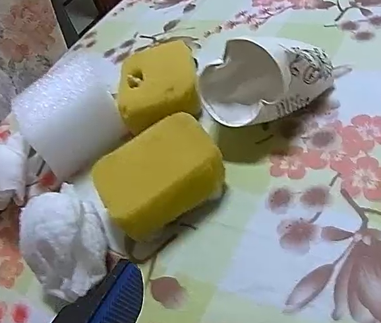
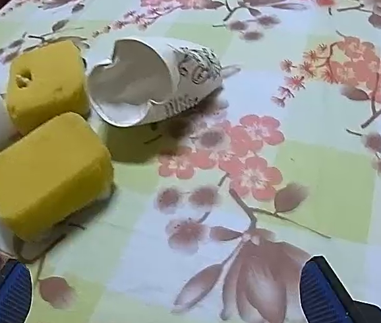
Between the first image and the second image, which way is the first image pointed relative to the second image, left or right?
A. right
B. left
B
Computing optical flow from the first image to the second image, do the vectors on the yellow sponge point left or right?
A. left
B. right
A
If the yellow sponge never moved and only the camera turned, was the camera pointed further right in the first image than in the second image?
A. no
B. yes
A
